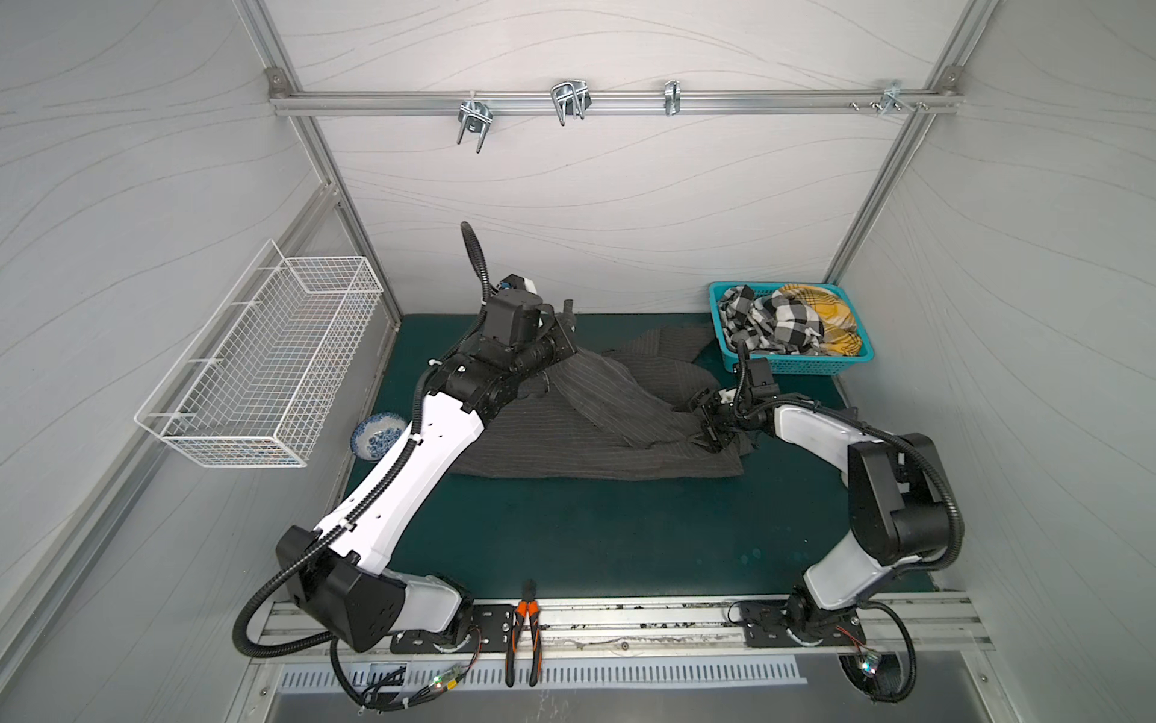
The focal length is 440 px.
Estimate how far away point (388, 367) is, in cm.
112.8
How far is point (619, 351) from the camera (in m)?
1.146
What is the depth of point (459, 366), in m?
0.515
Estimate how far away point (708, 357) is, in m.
1.141
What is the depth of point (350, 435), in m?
0.939
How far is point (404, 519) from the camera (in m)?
0.442
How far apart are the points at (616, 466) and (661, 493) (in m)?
0.109
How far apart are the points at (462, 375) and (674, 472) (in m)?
0.569
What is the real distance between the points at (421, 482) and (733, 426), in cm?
56.7
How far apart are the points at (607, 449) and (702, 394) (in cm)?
23.7
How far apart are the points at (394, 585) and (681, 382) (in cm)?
78.4
